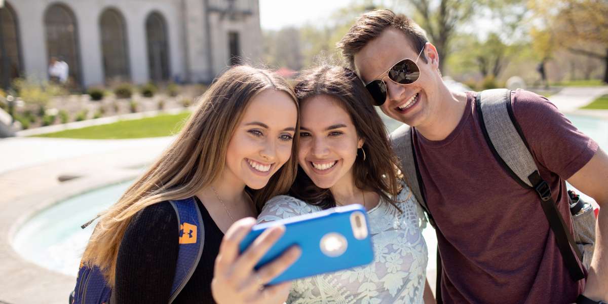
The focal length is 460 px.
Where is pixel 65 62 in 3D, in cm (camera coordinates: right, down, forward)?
(-1440, -543, 2808)

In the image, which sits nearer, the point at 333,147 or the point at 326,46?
the point at 333,147

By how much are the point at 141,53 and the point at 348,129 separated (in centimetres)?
3138

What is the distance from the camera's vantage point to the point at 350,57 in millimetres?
2498

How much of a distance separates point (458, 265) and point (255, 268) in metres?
1.46

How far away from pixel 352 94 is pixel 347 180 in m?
0.45

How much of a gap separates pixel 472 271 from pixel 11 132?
1570 centimetres

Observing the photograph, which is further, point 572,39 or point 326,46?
point 326,46

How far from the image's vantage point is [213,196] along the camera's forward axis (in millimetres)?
2061

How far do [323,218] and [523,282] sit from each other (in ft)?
4.75

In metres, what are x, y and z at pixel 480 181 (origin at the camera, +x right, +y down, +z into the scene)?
(0.80, 0.13, 2.11)

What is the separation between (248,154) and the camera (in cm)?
197

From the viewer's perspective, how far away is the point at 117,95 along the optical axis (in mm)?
22719

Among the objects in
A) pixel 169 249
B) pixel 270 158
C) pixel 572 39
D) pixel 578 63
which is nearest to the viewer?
pixel 169 249

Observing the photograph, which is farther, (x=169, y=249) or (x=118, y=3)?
(x=118, y=3)

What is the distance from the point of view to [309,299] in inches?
75.1

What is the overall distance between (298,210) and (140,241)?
662 millimetres

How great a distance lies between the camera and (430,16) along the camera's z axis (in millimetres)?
35406

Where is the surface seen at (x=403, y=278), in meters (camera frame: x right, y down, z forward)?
(0.43, 0.55, 2.00)

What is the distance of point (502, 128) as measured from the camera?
203 centimetres

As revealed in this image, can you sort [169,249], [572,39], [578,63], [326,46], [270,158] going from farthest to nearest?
[578,63], [326,46], [572,39], [270,158], [169,249]

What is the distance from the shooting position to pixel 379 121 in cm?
240

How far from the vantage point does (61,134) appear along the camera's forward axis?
48.2 ft
